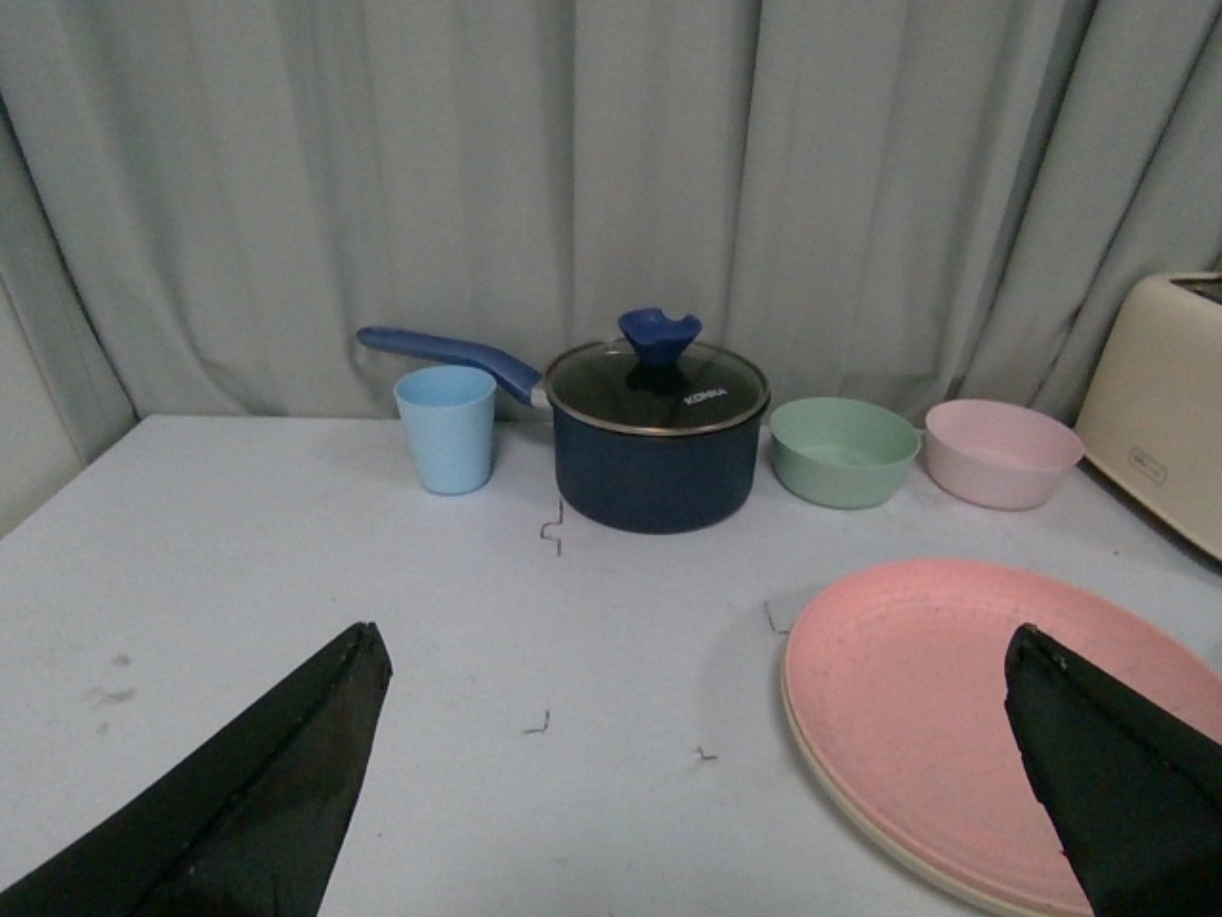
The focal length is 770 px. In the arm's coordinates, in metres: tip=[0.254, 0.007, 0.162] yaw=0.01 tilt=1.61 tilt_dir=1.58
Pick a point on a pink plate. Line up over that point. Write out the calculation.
Pink plate: at (898, 650)
Going straight down, the gripper lands: below the picture
Gap right in the picture ≈ 0.170 m
Gap up in the picture ≈ 0.263 m
Picture right, in the arm's axes = (cos(yaw), sin(yaw)) = (cos(0.01), sin(0.01)) = (1.000, 0.010)
Picture up, in the arm's axes = (-sin(yaw), cos(yaw)) = (-0.010, 1.000)
Move = gap right × picture right + gap up × picture up = 0.170 × (1.000, 0.010) + 0.263 × (-0.010, 1.000) = (0.167, 0.265) m
New position = tip + move = (0.254, 0.007) + (0.167, 0.265) = (0.421, 0.272) m
Distance to move = √(0.167² + 0.265²) = 0.313 m
Lined up already (within 0.02 m)? 0.313 ≥ 0.02, so no
